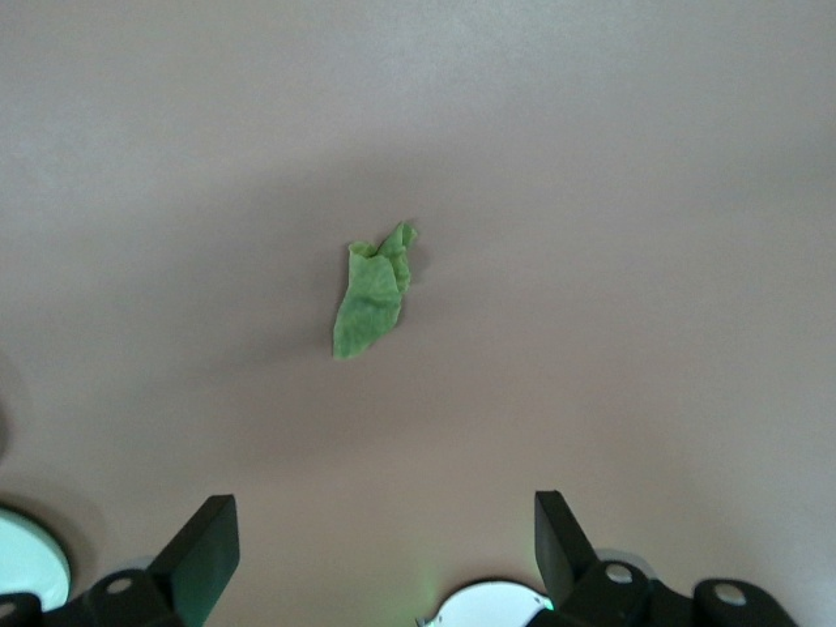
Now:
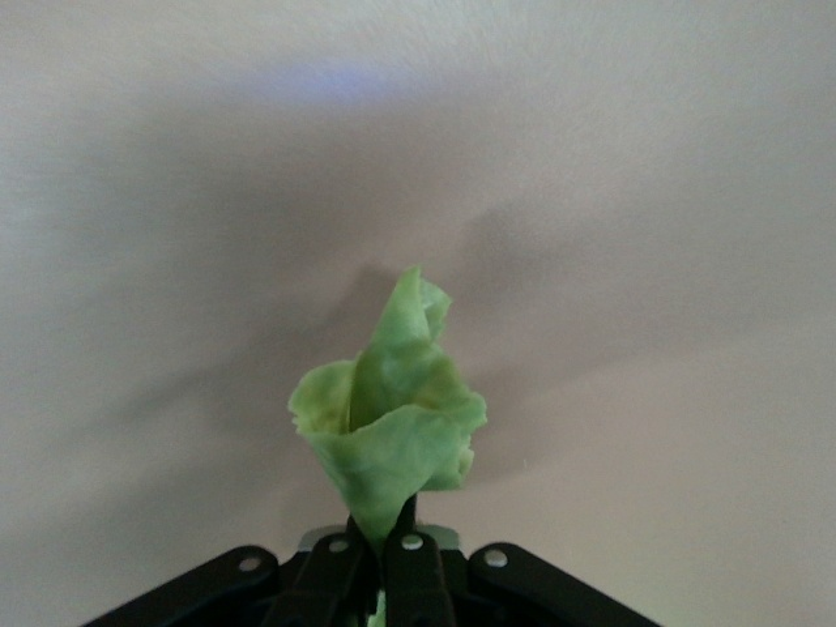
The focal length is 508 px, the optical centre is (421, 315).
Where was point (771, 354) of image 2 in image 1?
[535, 298]
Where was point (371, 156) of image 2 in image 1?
[377, 199]
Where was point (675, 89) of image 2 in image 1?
[485, 188]
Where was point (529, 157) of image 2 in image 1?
[432, 206]
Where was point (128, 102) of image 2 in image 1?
[299, 173]
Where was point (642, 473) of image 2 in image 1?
[483, 351]
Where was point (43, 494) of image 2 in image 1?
[224, 322]
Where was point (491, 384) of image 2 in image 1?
[416, 295]
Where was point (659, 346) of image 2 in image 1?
[486, 288]
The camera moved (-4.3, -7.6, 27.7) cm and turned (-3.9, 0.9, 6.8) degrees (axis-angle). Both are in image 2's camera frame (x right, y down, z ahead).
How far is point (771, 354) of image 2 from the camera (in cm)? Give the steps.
In image 1: (535, 298)
Lens distortion: small
Corrected for the turn = (535, 298) rotated by (3.9, -0.9, -6.8) degrees = (522, 250)
Disparity in x = 522 − 771 = -249 px
Pixels from centre = 522 − 421 = 101 px
Depth = (focal length × move right − pixels from centre × move ahead) / disparity = (508 × (-4.3) − 101 × 27.7) / (-249) = (-2184.4 − 2797.7) / (-249) = -4982.1 / (-249) = 20.0 cm
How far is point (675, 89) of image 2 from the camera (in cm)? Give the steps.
In image 1: (485, 188)
Lens distortion: small
Corrected for the turn = (485, 188) rotated by (3.9, -0.9, -6.8) degrees = (460, 144)
Disparity in x = 460 − 675 = -215 px
Pixels from centre = 460 − 421 = 39 px
Depth = (focal length × move right − pixels from centre × move ahead) / disparity = (508 × (-4.3) − 39 × 27.7) / (-215) = (-2184.4 − 1080.3) / (-215) = -3264.7 / (-215) = 15.2 cm
